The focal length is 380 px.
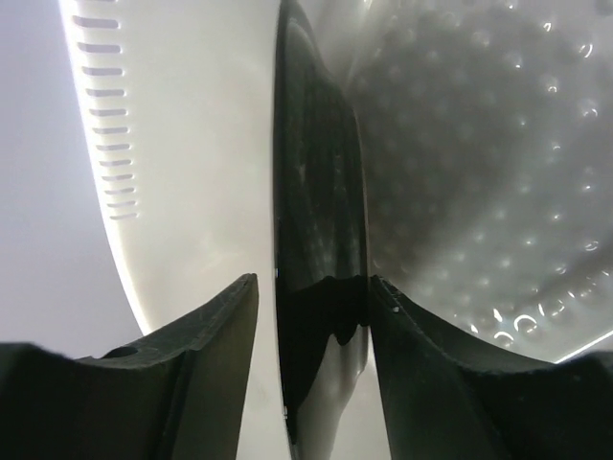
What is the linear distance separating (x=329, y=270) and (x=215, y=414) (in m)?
0.054

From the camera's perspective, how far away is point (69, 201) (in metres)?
0.247

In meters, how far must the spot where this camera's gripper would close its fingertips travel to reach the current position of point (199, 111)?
0.127

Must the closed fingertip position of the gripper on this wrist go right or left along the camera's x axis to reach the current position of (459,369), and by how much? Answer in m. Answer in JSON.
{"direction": "right", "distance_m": 0.025}

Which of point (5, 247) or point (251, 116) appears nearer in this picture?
point (251, 116)

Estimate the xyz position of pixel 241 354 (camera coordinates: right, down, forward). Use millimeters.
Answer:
(-22, 36, 116)

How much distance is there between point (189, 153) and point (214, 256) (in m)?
0.092

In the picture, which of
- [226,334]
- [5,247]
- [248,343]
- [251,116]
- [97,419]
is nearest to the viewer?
[97,419]

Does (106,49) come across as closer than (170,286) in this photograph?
Yes

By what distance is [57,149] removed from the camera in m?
0.215

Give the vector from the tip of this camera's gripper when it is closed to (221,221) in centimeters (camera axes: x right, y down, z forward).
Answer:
(-6.9, -2.9, 13.7)

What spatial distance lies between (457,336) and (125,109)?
207 millimetres

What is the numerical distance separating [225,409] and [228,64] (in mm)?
168

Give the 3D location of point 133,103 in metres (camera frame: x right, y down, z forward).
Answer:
(-0.100, -0.074, 0.207)

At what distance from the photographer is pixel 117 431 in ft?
0.169

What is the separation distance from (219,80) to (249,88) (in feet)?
0.054

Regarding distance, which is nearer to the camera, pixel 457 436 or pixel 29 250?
pixel 457 436

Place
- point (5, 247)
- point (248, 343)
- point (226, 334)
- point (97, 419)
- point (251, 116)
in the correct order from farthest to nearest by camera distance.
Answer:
point (5, 247), point (251, 116), point (248, 343), point (226, 334), point (97, 419)

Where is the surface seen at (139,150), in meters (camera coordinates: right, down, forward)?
(-0.105, -0.051, 0.225)

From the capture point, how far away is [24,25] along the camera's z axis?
0.538 ft

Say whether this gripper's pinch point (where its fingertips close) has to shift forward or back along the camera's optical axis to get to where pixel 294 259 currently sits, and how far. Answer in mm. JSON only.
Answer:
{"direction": "back", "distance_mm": 47}

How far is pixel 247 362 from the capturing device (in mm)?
126

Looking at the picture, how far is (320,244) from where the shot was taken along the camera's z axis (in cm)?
11.6

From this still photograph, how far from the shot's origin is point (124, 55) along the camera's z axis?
190mm

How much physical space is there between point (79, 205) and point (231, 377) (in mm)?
213

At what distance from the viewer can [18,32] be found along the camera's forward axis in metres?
0.165

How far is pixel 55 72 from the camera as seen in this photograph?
0.603 ft
